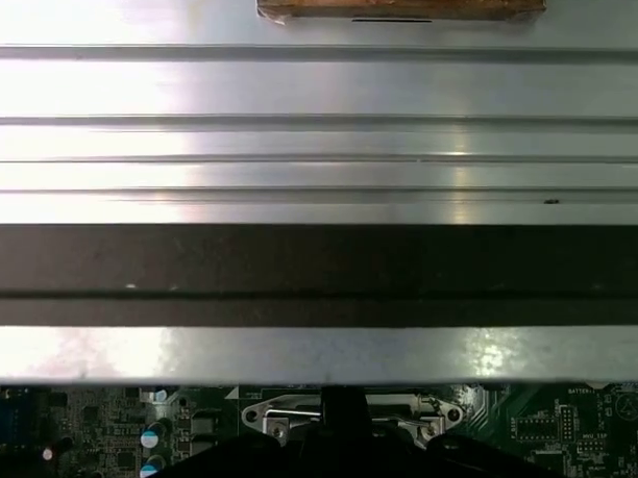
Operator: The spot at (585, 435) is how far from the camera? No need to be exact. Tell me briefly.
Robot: The depth of the spot at (585, 435) is 19 cm.
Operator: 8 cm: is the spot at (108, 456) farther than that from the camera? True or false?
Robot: True.
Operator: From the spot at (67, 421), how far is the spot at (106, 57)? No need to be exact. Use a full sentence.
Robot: As the crow flies, the spot at (67, 421) to the spot at (106, 57) is 19 cm.
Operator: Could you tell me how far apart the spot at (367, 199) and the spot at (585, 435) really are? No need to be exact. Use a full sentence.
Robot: The spot at (367, 199) and the spot at (585, 435) are 16 cm apart.
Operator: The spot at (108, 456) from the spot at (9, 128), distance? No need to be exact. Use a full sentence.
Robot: The vector from the spot at (108, 456) to the spot at (9, 128) has a length of 18 cm.
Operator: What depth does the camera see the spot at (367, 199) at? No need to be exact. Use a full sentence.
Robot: From the lens, the spot at (367, 199) is about 23 cm away.
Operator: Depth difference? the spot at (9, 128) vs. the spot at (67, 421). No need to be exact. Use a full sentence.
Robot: Measured from the camera, the spot at (9, 128) sits behind the spot at (67, 421) by 4 cm.
